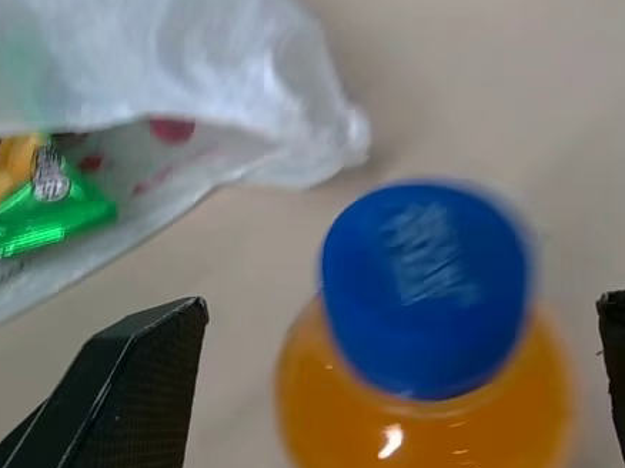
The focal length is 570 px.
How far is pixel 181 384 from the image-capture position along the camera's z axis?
0.088 meters

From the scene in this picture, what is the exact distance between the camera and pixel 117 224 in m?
0.288

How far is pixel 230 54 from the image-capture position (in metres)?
0.242

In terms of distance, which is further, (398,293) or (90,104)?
(90,104)

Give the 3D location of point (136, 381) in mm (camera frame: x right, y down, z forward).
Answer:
(-22, 19, 71)

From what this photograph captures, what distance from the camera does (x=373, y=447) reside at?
3.50 inches

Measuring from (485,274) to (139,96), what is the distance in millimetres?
208

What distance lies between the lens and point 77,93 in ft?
0.850

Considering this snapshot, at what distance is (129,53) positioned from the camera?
0.811ft

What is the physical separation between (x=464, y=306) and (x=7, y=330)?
0.248 meters

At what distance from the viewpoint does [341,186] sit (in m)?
0.279

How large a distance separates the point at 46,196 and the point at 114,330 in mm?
193

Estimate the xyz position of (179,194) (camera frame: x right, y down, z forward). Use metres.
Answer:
(-0.067, -0.020, 0.294)

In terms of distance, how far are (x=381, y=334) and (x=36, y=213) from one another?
0.731 ft

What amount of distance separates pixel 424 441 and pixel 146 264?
20.9cm

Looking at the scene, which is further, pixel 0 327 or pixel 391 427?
pixel 0 327

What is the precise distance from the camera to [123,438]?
67 millimetres

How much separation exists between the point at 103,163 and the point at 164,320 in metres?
0.255

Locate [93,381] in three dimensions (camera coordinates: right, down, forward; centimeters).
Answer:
(-2.6, 1.7, 6.7)

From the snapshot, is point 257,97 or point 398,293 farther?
point 257,97

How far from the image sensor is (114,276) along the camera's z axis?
0.269 meters
